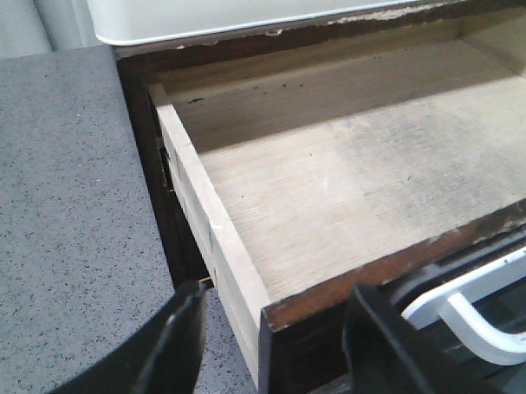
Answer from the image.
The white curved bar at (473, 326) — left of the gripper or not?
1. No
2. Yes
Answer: 1. No
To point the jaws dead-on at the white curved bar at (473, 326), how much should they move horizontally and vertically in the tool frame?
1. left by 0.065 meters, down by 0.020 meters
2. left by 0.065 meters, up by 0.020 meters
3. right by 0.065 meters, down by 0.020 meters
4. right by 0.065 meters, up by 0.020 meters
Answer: 3. right by 0.065 meters, down by 0.020 meters
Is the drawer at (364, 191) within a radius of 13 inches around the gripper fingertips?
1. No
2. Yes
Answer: 2. Yes
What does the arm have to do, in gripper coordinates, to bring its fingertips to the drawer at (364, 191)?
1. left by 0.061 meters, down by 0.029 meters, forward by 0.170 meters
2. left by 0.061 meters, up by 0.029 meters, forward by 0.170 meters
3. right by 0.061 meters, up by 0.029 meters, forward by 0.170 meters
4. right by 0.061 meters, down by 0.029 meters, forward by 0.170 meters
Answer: 4. right by 0.061 meters, down by 0.029 meters, forward by 0.170 meters
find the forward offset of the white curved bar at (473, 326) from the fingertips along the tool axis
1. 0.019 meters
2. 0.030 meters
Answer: 1. 0.019 meters
